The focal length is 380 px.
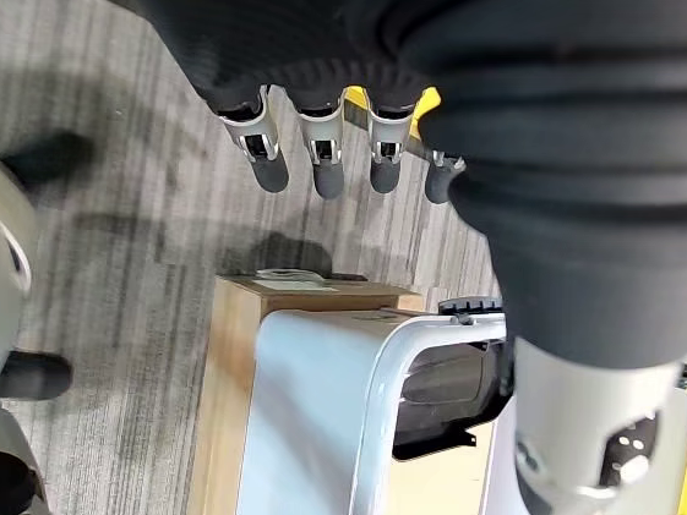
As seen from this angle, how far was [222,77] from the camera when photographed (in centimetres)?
8.8

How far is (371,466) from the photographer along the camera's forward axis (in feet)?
0.972

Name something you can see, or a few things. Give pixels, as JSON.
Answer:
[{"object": "flat cardboard sheet", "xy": [227, 360]}]

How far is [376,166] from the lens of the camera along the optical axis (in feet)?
0.609

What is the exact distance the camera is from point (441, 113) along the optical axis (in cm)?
6.2

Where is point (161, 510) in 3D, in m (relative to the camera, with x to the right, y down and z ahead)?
(-0.307, 0.428, 0.639)

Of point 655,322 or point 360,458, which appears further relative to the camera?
point 360,458

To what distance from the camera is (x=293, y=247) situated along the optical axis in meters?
0.770

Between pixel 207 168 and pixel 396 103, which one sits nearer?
pixel 396 103

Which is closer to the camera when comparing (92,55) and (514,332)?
(514,332)

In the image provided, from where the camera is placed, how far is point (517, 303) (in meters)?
0.065

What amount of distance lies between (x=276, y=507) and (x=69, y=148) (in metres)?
0.544

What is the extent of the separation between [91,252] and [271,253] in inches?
11.21

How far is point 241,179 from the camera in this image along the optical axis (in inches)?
27.39

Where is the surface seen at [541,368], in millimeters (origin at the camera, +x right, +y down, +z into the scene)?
(34, 19, 65)

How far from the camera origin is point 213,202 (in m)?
0.667

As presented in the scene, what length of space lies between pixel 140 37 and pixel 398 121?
0.608 m

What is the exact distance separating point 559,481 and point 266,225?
69.3cm
